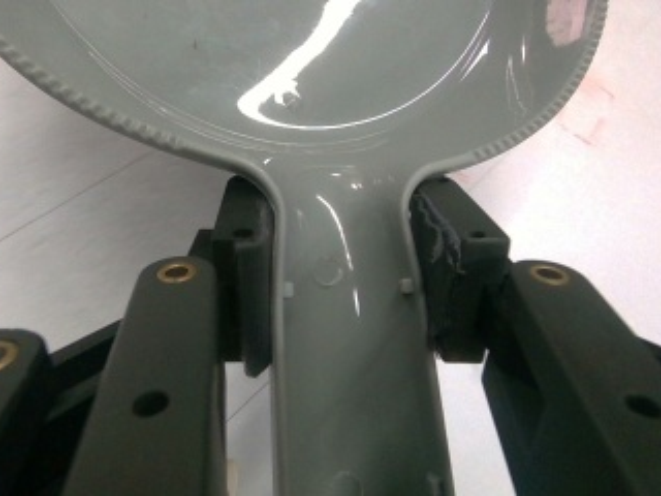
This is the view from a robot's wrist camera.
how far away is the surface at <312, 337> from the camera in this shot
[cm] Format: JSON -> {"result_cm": 9.0}
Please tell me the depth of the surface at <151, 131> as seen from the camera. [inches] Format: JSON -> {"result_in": 3.4}
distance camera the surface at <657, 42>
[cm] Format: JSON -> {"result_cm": 27.8}
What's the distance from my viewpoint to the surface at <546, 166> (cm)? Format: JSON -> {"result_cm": 21.5}
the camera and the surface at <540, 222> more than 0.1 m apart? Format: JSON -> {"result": true}
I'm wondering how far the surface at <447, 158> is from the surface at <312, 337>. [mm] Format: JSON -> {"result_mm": 53}
